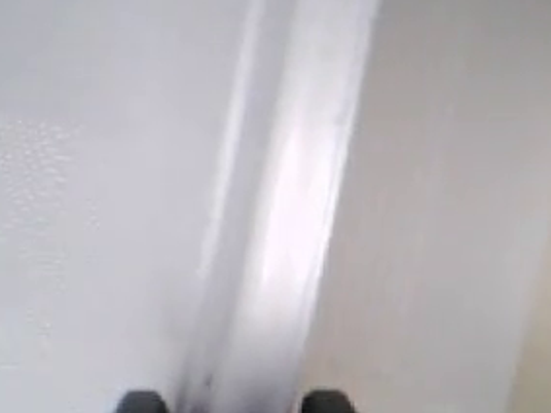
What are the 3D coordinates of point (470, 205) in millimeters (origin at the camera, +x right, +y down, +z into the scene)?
(26, 0, 129)

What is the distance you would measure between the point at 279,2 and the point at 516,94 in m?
0.037

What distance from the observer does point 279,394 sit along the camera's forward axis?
4.29 inches

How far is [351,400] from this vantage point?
0.123 metres

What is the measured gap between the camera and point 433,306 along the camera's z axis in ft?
0.422

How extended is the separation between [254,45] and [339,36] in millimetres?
13

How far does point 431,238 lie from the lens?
0.125 m

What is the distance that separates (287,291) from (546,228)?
0.173 feet

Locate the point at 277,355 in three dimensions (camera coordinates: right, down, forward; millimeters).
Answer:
(0, 17, 109)

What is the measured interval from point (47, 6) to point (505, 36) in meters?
0.078

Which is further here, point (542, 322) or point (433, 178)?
point (542, 322)

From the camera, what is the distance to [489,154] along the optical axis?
129 mm

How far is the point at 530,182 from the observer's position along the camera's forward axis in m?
0.137

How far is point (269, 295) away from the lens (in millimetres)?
108

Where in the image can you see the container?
[106,166]

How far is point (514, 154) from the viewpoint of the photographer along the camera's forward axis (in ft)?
0.435

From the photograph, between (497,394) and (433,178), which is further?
(497,394)
